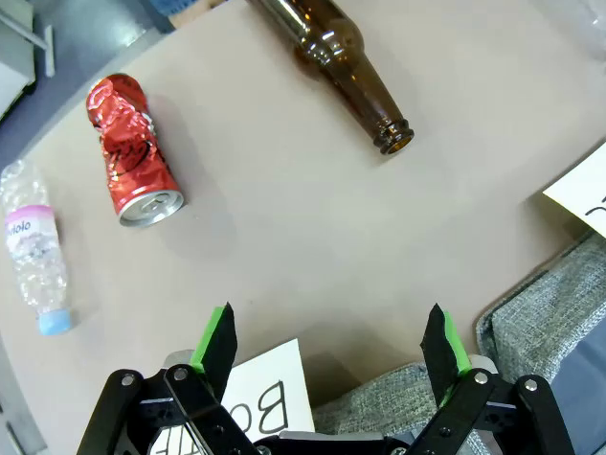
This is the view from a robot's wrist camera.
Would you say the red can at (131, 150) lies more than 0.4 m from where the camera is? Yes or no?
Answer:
no
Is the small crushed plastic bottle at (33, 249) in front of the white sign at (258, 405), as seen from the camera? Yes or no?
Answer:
no
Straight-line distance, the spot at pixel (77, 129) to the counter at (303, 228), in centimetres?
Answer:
25.8
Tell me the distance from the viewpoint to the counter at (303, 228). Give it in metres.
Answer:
0.247
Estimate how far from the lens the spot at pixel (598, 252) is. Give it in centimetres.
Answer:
16.3
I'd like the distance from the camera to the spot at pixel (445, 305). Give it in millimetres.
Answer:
225
